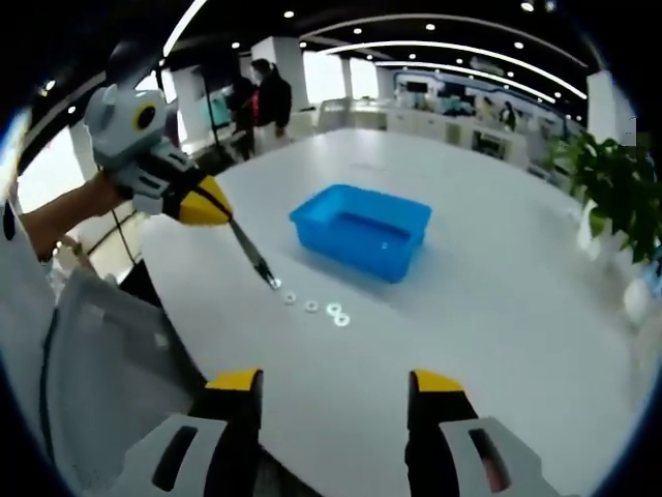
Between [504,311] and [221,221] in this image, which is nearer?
[221,221]

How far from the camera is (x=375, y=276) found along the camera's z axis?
271 mm

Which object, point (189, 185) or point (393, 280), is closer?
point (189, 185)

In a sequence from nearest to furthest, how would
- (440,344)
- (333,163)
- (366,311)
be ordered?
(440,344) → (366,311) → (333,163)

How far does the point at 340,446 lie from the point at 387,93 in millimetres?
6276

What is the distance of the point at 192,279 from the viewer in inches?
11.63

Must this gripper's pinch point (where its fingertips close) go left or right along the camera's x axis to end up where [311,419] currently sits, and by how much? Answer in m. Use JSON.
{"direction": "left", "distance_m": 0.023}

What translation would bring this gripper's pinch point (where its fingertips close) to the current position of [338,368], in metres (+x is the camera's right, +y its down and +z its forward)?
(0.001, 0.037, 0.067)

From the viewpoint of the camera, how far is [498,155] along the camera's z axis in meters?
2.757

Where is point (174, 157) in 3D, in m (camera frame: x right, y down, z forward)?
(-0.164, -0.109, 0.163)

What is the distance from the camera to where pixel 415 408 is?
7.5cm

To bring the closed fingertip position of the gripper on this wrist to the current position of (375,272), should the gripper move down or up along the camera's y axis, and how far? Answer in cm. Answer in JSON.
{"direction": "up", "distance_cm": 5.0}

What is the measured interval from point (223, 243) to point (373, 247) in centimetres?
26.5

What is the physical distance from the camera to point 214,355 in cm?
20.4

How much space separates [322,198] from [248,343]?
238 millimetres

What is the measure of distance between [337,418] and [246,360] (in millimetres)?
109

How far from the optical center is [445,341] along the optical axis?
0.199m

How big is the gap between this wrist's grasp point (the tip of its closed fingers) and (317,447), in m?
0.095

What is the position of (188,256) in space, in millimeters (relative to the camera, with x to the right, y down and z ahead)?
(-265, -13, 340)

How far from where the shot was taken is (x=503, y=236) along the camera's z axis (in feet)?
1.032

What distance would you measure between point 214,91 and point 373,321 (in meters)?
1.989

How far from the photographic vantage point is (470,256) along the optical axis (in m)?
0.285

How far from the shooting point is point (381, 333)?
0.706ft

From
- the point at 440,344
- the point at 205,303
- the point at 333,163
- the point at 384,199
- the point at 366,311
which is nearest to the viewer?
the point at 440,344

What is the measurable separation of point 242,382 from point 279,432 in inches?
4.43

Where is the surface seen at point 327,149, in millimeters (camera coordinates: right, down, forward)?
(-22, -421, 735)
